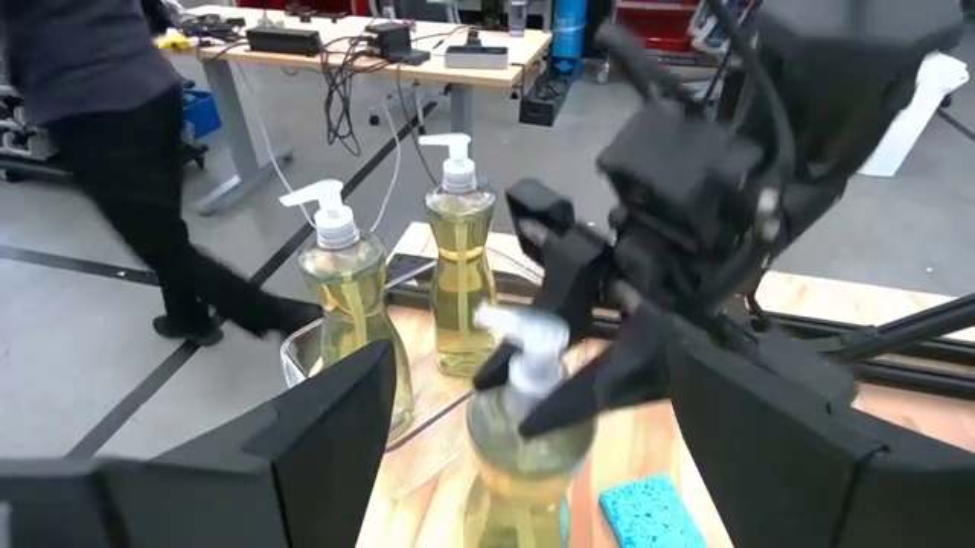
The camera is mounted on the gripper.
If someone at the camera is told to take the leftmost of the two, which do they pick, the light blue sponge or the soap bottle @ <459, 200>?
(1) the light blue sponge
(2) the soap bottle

2

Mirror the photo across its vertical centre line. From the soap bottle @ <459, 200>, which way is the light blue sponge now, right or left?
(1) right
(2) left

2

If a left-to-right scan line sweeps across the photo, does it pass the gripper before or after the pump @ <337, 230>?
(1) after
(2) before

1

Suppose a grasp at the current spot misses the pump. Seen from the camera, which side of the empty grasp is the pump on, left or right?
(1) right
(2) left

2

